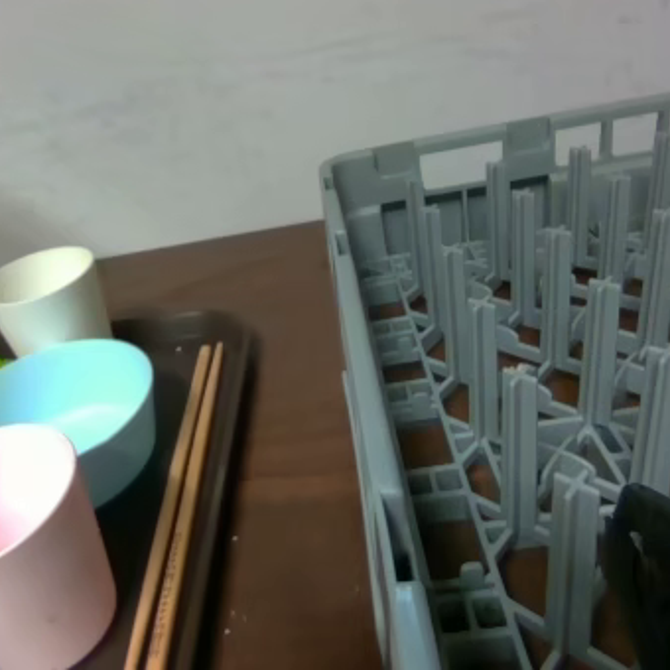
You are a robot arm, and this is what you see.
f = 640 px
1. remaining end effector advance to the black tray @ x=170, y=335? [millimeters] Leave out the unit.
353
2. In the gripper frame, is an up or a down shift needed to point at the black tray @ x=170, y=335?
down
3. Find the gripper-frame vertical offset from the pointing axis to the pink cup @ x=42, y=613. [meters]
down: 0.122
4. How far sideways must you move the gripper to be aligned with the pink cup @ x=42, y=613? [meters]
left: 0.086
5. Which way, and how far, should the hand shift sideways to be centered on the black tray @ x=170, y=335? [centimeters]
left: 8.4
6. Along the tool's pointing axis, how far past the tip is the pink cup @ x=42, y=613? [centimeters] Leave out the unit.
9.0
